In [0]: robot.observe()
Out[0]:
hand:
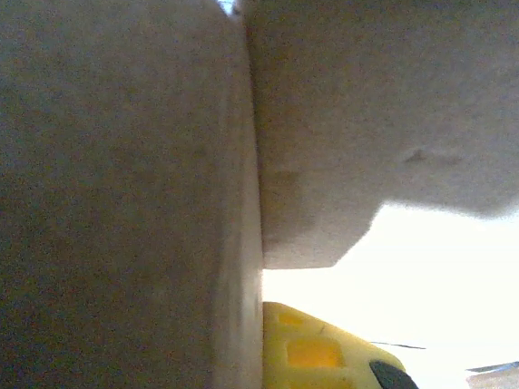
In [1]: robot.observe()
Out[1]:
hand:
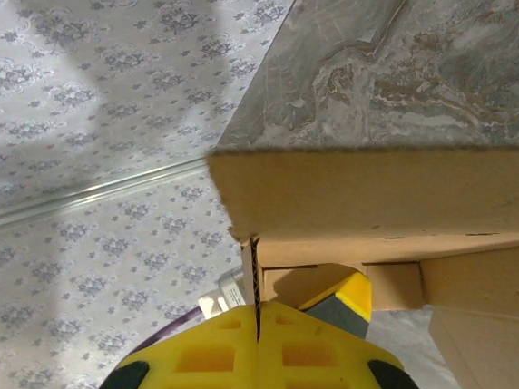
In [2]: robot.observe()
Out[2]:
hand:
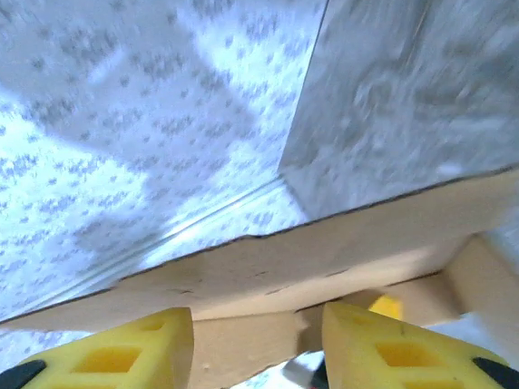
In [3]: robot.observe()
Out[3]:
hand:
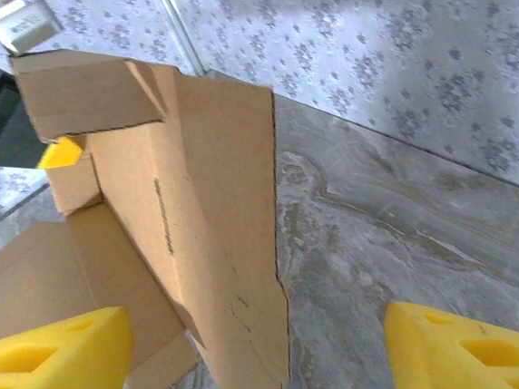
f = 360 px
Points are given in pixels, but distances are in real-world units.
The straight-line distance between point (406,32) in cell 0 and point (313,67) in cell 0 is 1 centimetre.
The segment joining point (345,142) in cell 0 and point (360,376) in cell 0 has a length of 4 centimetres.
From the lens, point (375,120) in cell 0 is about 5 centimetres away.
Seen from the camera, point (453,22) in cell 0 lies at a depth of 4 centimetres.
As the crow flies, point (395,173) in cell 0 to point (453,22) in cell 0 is 3 centimetres.
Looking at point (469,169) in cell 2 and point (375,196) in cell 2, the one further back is point (375,196) in cell 2.
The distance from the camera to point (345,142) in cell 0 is 6 centimetres.
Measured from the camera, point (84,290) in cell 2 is 76 centimetres away.
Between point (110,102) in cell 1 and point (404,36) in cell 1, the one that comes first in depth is point (404,36) in cell 1.
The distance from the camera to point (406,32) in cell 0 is 4 centimetres.
